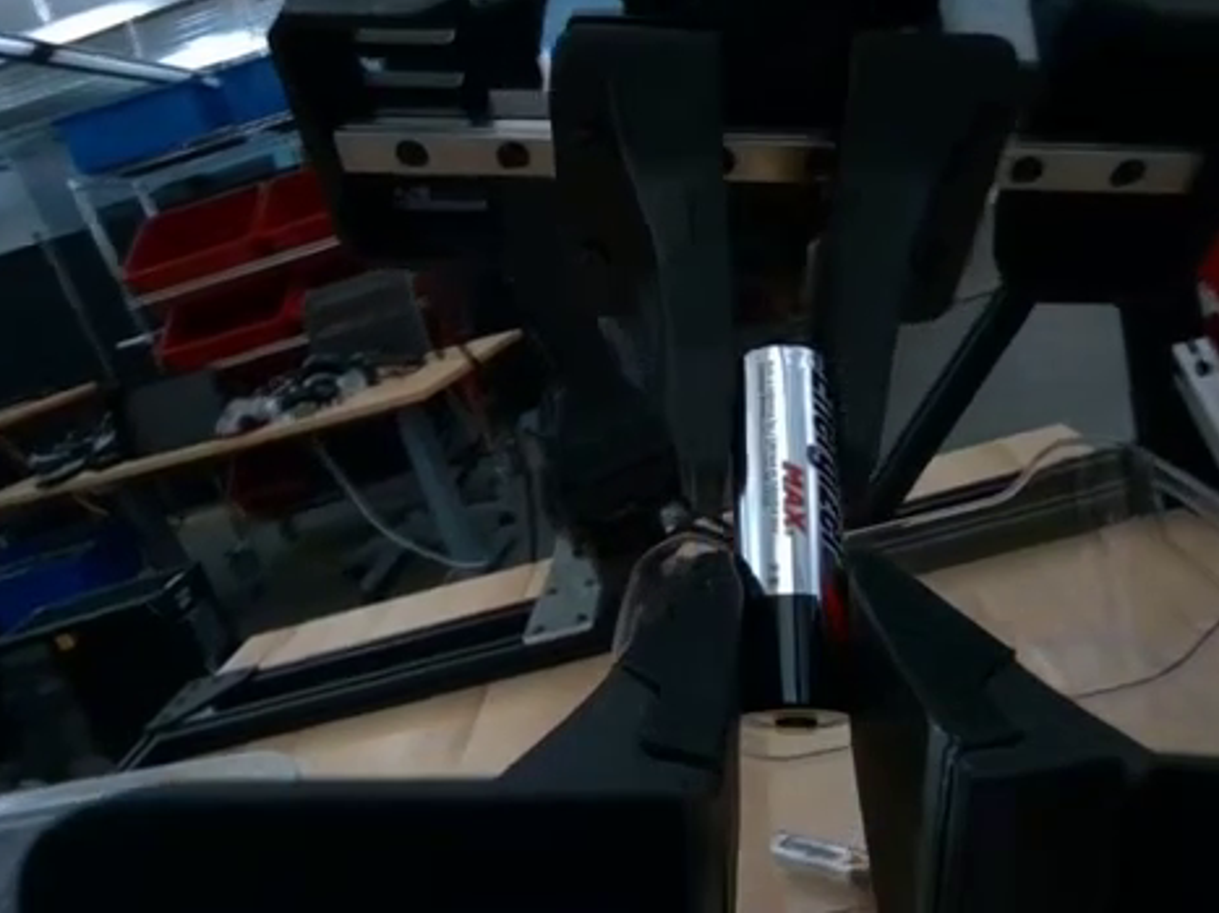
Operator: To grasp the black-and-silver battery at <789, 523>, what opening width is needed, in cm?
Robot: about 1.3 centimetres
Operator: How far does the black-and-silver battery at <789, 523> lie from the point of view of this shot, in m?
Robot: about 0.105 metres
